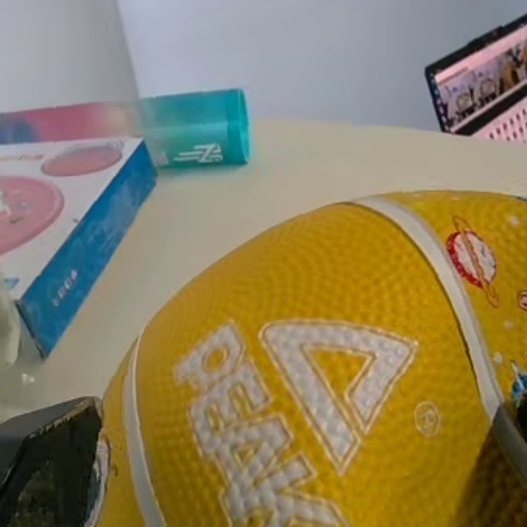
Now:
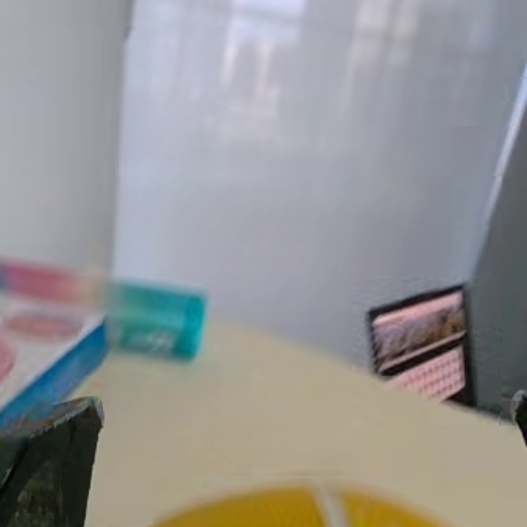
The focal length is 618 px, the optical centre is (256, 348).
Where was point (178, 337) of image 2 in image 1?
[225, 141]
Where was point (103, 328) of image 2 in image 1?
[146, 149]
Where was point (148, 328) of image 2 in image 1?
[192, 141]
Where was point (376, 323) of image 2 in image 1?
[438, 80]
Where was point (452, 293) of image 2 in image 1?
[519, 27]
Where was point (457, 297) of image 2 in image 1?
[525, 30]
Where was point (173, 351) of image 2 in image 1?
[225, 155]
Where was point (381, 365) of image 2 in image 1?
[451, 127]
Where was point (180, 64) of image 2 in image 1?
out of view
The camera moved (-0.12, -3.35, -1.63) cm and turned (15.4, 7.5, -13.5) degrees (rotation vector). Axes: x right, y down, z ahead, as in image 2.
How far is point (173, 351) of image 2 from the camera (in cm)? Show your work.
Same point in image 1: (225, 155)
Lens distortion: small
Corrected for the turn = (225, 155) rotated by (-15.4, -7.5, 13.5) degrees = (172, 314)
Shift in y = 314 - 351 = -37 px
Pixels from centre = 314 - 348 = -34 px
Depth = (focal length * move down - pixels from centre * move ahead) / shift = (618 * (-3.35) - (-34) * (-1.63)) / (-37) = (-2070.3 - 55.42) / (-37) = -2125.72 / (-37) = 57.5 cm
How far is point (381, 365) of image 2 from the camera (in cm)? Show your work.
Same point in image 1: (451, 127)
Lens distortion: small
Corrected for the turn = (451, 127) rotated by (-15.4, -7.5, 13.5) degrees = (382, 342)
Shift in y = 342 - 365 = -23 px
Pixels from centre = 342 - 348 = -6 px
Depth = (focal length * move down - pixels from centre * move ahead) / shift = (618 * (-3.35) - (-6) * (-1.63)) / (-23) = (-2070.3 - 9.78) / (-23) = -2080.08 / (-23) = 90.4 cm
